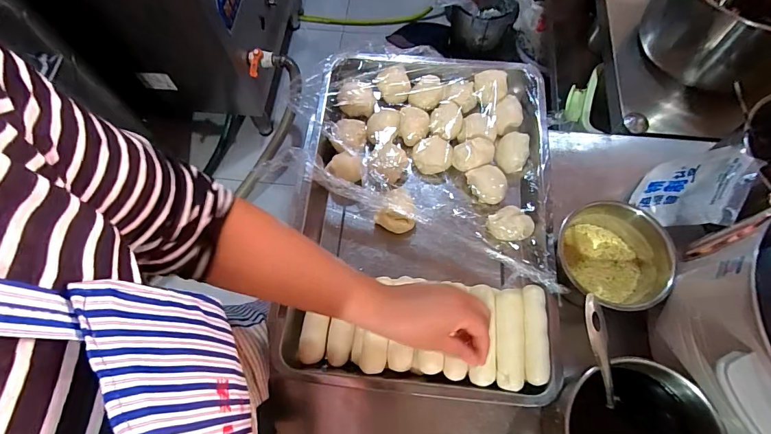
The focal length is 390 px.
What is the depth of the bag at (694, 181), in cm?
49.2
